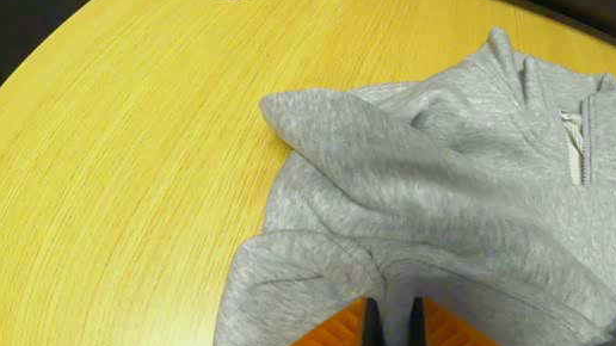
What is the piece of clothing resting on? The clothing is lying on a wood-grain table.
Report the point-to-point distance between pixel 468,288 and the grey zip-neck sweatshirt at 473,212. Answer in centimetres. 4.3 cm
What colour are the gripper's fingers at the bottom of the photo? Orange and black
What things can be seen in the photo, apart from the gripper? A garment and a table
